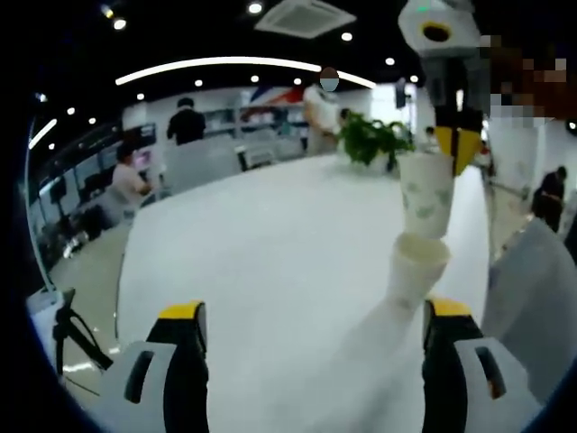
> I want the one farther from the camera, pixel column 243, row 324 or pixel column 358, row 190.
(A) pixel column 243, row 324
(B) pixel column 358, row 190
B
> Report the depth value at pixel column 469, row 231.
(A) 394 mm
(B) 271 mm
A
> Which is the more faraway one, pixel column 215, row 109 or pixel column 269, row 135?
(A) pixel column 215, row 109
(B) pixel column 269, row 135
A
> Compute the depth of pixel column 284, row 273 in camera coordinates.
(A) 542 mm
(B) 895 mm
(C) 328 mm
C
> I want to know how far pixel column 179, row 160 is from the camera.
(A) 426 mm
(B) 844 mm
B
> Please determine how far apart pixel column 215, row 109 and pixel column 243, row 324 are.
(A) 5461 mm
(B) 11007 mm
A
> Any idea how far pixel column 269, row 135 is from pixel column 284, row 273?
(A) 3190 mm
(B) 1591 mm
A
